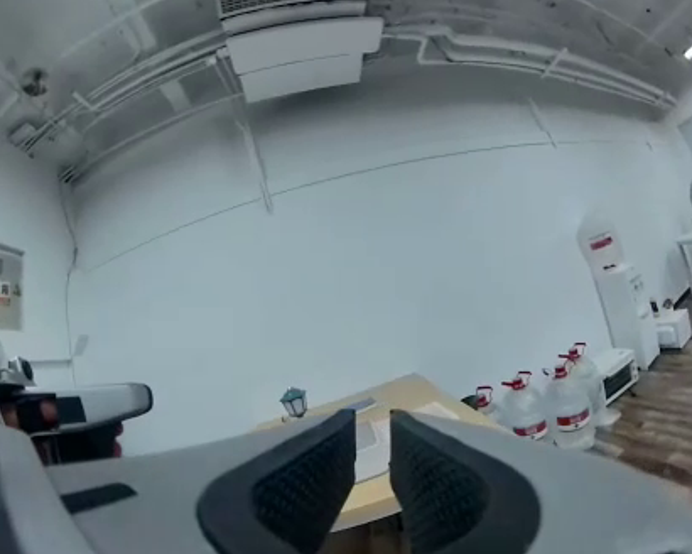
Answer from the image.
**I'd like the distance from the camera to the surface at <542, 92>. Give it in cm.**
Roughly 203.6 cm from the viewpoint.

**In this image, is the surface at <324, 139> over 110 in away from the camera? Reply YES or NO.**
NO

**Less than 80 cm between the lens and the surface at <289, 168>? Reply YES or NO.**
NO

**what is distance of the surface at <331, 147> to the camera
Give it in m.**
Approximately 1.810 m.

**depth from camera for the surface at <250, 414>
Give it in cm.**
Estimated at 139.5 cm.

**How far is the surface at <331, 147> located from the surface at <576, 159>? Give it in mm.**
About 2376 mm.

